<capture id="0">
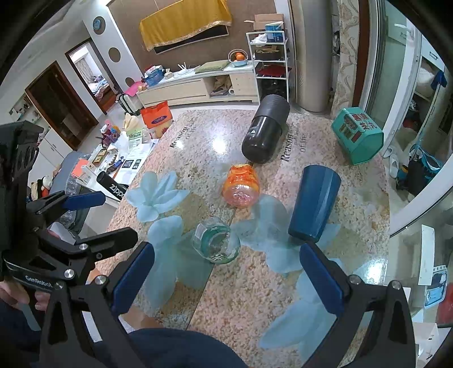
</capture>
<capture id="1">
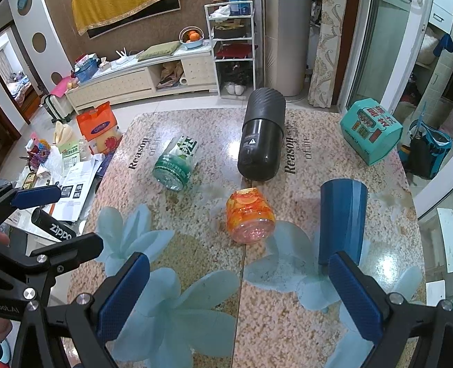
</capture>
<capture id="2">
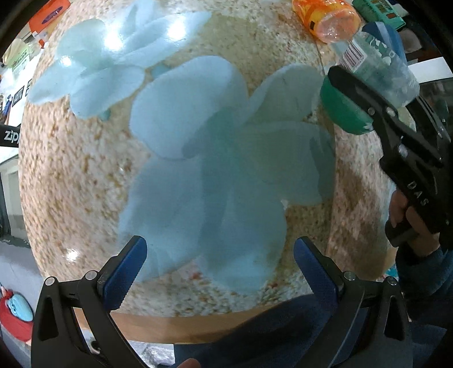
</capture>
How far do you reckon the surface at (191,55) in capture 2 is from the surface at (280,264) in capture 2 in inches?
8.1 in
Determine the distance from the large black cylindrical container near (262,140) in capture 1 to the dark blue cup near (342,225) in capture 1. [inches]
6.7 in
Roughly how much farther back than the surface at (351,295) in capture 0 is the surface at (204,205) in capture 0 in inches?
11.8 in
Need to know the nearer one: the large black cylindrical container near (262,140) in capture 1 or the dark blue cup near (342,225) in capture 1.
The dark blue cup
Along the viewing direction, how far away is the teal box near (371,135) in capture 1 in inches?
11.6 in
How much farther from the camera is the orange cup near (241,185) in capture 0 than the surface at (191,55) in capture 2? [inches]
6.5 in
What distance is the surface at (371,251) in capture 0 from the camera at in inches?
8.7 in
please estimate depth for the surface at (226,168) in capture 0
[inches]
15.2 in
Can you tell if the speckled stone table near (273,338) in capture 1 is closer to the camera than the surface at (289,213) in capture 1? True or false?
True
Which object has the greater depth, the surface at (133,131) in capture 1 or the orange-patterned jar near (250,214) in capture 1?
The surface at (133,131) in capture 1
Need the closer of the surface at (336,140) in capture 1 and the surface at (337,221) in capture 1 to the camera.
The surface at (337,221) in capture 1
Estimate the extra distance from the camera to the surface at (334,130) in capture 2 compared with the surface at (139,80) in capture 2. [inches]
1.6 in
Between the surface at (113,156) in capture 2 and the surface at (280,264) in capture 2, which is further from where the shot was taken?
The surface at (280,264) in capture 2
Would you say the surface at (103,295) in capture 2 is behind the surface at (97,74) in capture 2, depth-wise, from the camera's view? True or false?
False
